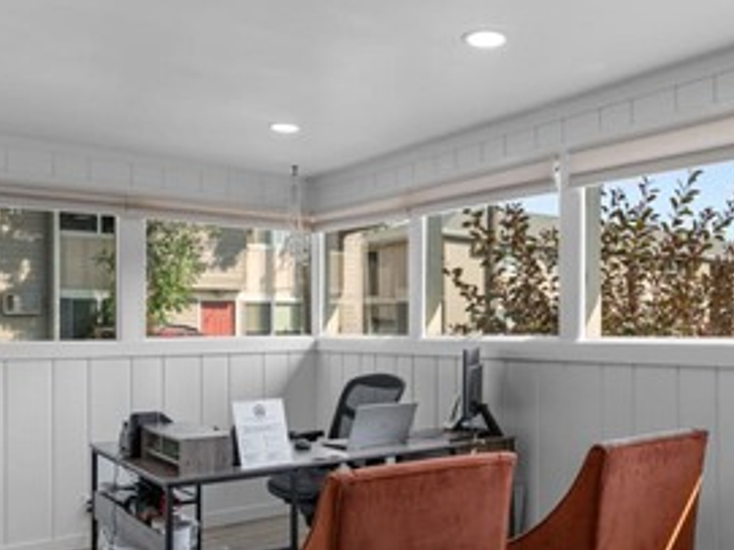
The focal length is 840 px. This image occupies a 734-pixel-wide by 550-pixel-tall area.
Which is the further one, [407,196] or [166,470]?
[407,196]

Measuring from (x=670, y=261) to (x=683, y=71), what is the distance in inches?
31.5

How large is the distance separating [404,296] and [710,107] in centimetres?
248

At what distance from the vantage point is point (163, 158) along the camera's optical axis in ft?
18.2

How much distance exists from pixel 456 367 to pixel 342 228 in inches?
64.1

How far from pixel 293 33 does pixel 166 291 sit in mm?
2751

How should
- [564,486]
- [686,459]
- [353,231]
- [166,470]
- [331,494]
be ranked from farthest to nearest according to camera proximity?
[353,231], [564,486], [166,470], [686,459], [331,494]

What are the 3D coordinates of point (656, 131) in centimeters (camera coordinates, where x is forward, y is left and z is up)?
(339, -121, 59)

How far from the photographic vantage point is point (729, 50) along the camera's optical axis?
311 centimetres

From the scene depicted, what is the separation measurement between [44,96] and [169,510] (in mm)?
2176

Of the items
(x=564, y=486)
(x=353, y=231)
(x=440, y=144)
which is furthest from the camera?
(x=353, y=231)

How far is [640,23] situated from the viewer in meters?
2.91

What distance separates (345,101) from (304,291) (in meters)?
2.29

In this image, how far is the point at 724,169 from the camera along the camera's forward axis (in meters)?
3.32

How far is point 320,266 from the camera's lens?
609 cm

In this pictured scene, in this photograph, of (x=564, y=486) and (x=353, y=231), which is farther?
(x=353, y=231)

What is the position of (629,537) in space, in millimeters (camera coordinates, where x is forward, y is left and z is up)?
(2513, -830, -829)

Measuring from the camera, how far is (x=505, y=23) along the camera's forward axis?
9.81ft

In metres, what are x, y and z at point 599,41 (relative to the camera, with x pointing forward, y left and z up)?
(3.12, -0.88, 0.87)

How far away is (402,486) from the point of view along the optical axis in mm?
2053

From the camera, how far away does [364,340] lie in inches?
216

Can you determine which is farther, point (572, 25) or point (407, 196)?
point (407, 196)

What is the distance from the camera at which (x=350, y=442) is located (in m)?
3.56
